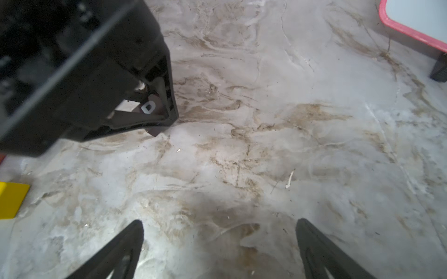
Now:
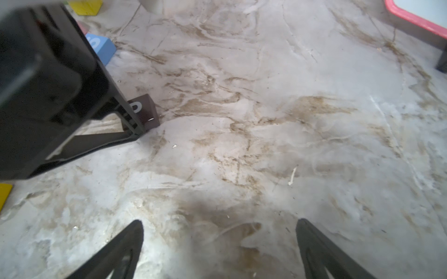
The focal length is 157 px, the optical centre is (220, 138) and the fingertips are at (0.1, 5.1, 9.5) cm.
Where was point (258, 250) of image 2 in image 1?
[256, 250]
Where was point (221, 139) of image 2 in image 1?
[222, 144]
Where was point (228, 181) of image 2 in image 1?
[228, 184]
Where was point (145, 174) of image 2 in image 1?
[151, 176]
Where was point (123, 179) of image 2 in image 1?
[131, 181]
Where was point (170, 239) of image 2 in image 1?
[173, 238]
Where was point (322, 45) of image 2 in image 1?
[319, 55]
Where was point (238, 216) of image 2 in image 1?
[238, 217]
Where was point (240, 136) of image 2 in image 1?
[240, 141]
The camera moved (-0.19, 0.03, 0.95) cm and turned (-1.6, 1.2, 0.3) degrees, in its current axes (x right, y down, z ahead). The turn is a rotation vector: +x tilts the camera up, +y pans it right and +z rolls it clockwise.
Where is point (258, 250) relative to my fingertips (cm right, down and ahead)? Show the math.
Same point in image 1: (256, 250)
Lens distortion: small
Corrected for the turn = (256, 250) rotated by (1.6, -1.2, -0.3) degrees = (252, 243)
Disparity in y = 243 − 250 = -7 px, too small to triangulate
Depth ≈ 11.9 cm
Right of the camera ≈ 2.9 cm
Down from the camera ≈ 8.0 cm
From the fingertips = (right, down, depth) − fingertips = (2.9, 8.0, 11.9) − (0.1, 5.1, 9.5) = (2.8, 2.9, 2.4) cm
Would closing now pinch that exact spot? no
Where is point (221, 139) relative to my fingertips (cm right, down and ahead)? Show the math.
Same point in image 1: (222, 144)
Lens distortion: small
Corrected for the turn = (222, 144) rotated by (1.6, -1.2, -0.3) degrees = (219, 140)
Disparity in x = 219 − 221 = -2 px, too small to triangulate
Depth ≈ 15.2 cm
Right of the camera = (x − centre x) × depth / focal length = (221 − 220) × 15.2 / 157 = 0.1 cm
Down from the camera = (y − centre y) × depth / focal length = (139 − 138) × 15.2 / 157 = 0.1 cm
From the fingertips = (right, down, depth) − fingertips = (0.1, 0.1, 15.2) − (0.1, 5.1, 9.5) = (0.0, -5.0, 5.7) cm
Would closing now pinch that exact spot? no
